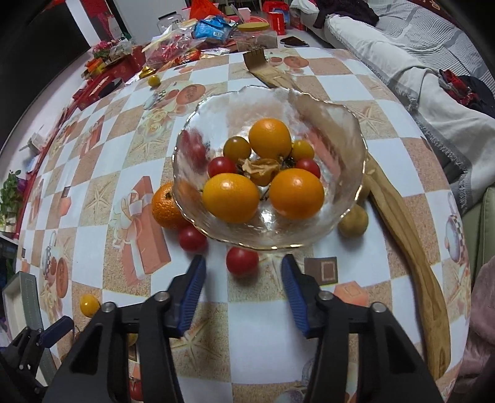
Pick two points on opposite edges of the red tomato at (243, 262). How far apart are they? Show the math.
Real size ≈ 2.0 cm
Opposite edges: (226, 259), (257, 266)
Apparent size = √((257 − 226)² + (266 − 259)²) = 32 px
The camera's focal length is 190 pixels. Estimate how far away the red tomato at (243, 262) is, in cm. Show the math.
Distance = focal length × real size / apparent size = 190 × 2.0 / 32 = 11.9 cm
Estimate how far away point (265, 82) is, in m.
0.20
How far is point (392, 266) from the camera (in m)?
0.11
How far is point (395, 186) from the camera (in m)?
0.13
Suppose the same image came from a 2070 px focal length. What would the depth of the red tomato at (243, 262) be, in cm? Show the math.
Distance = focal length × real size / apparent size = 2070 × 2.0 / 32 = 129.4 cm
